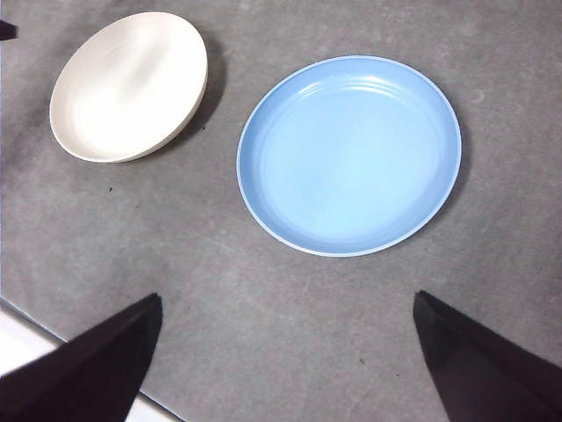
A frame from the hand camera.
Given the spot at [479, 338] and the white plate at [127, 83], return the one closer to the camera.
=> spot at [479, 338]
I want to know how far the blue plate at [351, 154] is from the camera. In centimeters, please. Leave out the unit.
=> 37.7
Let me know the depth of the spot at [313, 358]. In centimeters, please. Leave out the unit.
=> 32.5
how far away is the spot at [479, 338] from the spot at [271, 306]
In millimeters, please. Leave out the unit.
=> 269
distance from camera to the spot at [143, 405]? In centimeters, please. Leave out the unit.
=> 34.5
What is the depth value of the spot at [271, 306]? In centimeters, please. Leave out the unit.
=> 34.8
